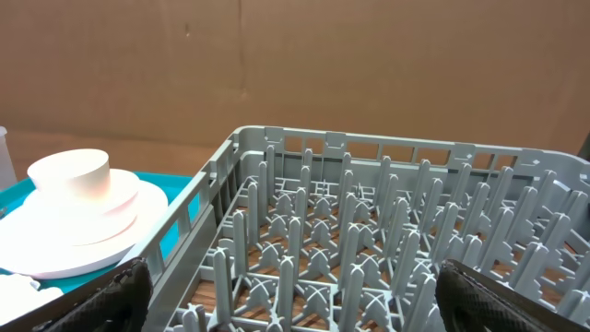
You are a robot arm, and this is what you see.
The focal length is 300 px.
The teal tray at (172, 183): nearer than 200 millimeters to the end effector's fingertips? (yes/no)
no

The white napkin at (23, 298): nearer than 200 millimeters to the end effector's fingertips? (yes/no)
no

The dish rack at (326, 229): nearer than 550 millimeters to the end effector's fingertips? (yes/no)
yes

